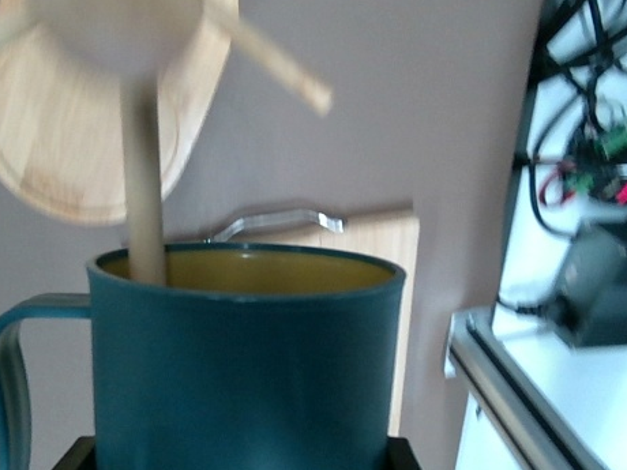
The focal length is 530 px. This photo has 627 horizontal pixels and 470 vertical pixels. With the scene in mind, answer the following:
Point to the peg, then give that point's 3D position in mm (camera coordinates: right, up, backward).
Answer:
[145,172], at (-43, 16, -132)

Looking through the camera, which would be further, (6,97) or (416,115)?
(416,115)

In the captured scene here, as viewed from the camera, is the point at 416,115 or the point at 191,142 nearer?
the point at 191,142

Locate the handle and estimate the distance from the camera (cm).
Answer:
(14,390), 14.4 cm

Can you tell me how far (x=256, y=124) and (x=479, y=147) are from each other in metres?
0.183

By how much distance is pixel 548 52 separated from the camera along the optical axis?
420mm

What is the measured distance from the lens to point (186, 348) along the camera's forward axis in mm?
100

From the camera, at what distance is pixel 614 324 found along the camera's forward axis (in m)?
0.514

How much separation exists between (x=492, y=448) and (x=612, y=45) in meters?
0.480

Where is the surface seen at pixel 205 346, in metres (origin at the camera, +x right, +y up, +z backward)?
(-0.021, -0.022, -0.100)

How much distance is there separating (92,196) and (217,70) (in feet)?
0.412

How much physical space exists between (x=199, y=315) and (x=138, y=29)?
0.066 metres

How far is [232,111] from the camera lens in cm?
37.7

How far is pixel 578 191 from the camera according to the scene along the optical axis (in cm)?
47.7

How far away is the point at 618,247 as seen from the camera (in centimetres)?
48.2

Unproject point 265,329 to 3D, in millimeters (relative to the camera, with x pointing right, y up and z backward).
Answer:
(-9, -18, -100)

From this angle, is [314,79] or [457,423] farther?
[457,423]

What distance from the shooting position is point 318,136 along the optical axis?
1.321ft

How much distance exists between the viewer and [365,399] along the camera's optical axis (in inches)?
4.68
